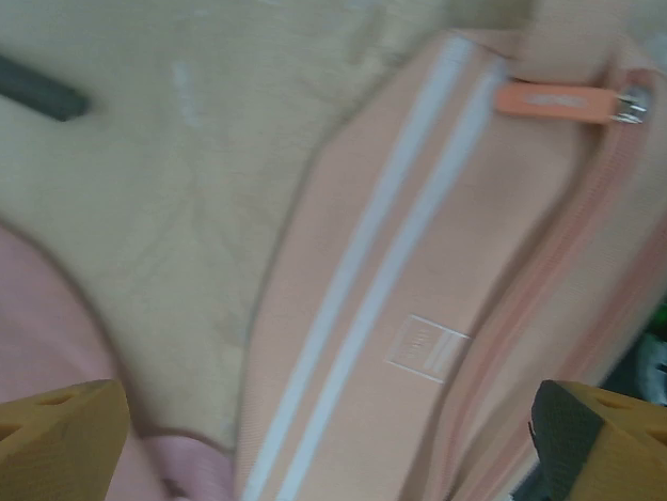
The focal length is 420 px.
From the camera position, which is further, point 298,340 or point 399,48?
point 298,340

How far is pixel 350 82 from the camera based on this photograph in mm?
140

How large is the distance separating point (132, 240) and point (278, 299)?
2.44 inches

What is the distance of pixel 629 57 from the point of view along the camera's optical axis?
0.11 metres

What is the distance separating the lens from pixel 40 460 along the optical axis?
68 millimetres

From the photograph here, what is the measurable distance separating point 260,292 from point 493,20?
4.87 inches

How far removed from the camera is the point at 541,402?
0.09 meters

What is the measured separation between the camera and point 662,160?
116 mm

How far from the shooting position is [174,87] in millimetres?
145

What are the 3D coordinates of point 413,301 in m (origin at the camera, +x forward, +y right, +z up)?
(0.162, 0.031, -0.020)

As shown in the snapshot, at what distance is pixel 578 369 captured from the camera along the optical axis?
144 millimetres

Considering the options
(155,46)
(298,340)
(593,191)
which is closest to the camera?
(593,191)

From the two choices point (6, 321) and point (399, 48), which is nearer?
point (399, 48)

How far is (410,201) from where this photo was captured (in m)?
0.15

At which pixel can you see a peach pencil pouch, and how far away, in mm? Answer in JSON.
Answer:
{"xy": [416, 295], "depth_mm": 161}

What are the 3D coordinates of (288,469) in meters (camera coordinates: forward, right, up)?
(0.190, -0.021, -0.100)

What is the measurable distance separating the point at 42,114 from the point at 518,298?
182 millimetres

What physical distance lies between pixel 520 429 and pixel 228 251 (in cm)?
12.7
